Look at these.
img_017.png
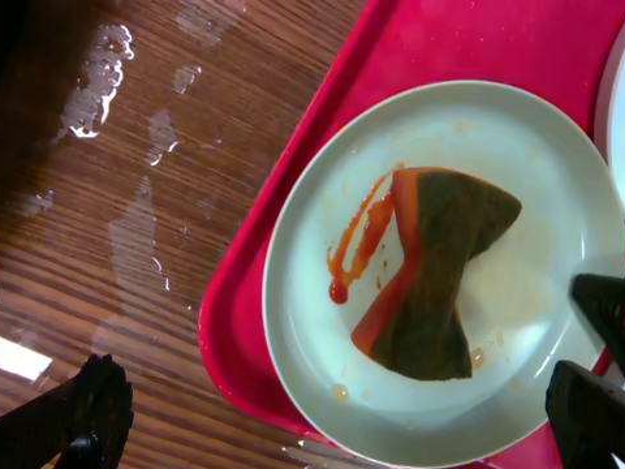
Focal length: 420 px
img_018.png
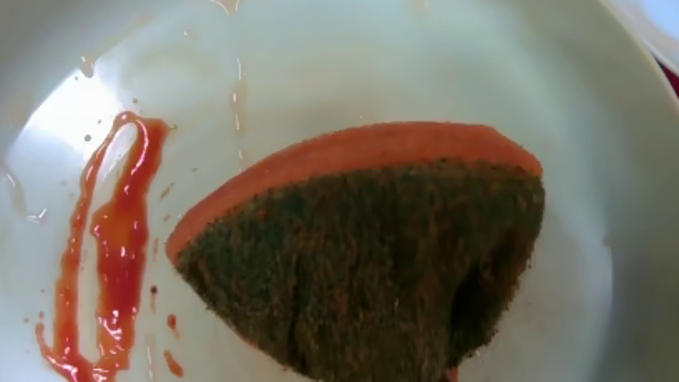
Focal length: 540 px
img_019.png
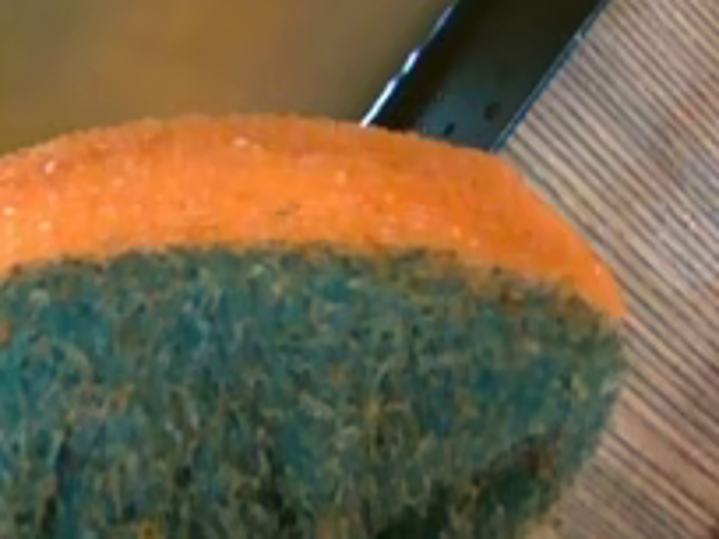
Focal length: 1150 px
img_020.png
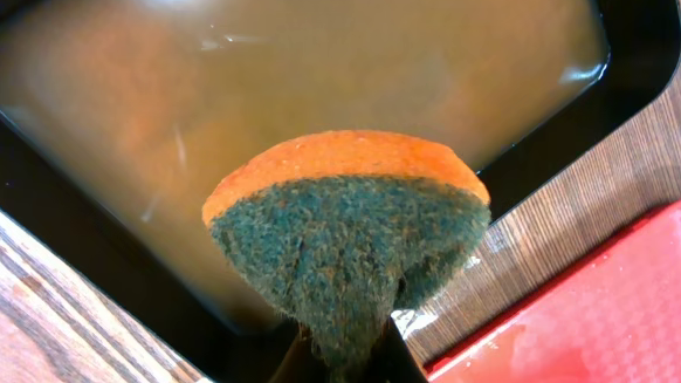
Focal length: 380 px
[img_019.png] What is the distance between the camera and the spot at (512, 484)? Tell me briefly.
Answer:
About 0.077m.
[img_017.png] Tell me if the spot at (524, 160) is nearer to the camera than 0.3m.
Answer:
yes
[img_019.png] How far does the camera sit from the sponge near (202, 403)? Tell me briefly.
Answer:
About 0.066m from the camera.
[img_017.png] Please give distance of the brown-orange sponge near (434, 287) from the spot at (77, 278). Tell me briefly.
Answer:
They're about 0.151m apart.
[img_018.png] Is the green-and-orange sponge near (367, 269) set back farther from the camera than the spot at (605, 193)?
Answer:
no
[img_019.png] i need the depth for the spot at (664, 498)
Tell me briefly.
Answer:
Roughly 0.238m from the viewpoint.
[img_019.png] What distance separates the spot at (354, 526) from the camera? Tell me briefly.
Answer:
Looks like 0.071m.
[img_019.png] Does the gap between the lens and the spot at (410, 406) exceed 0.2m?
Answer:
no
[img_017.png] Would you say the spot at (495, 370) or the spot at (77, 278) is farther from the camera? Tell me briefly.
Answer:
Looks like the spot at (495, 370).
